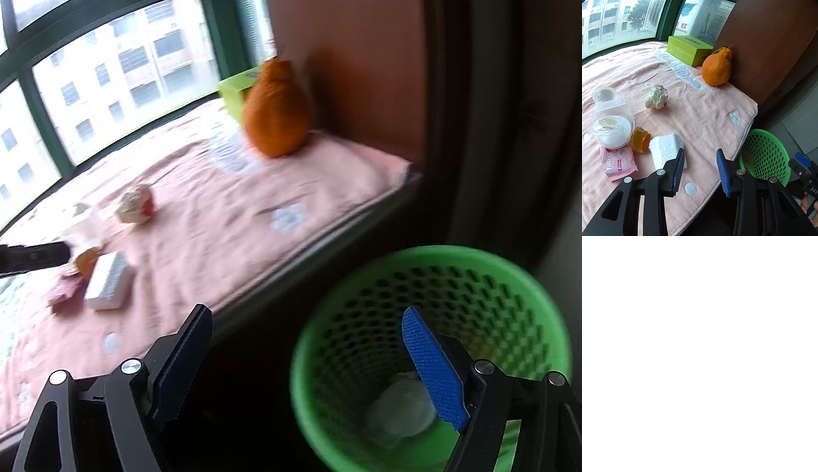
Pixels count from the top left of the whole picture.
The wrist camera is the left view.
Would you say point [515, 231] lies more than 320 mm from where the camera is?
1) No
2) Yes
Answer: 2) Yes
Estimate the distance from the camera to point [106, 312].
1) 552 mm
2) 1148 mm
3) 265 mm
Answer: 3) 265 mm
From the camera, how far is the plastic cup at pixel [401, 412]?
1) 337 mm
2) 635 mm
3) 95 mm
4) 179 mm
Answer: 1) 337 mm
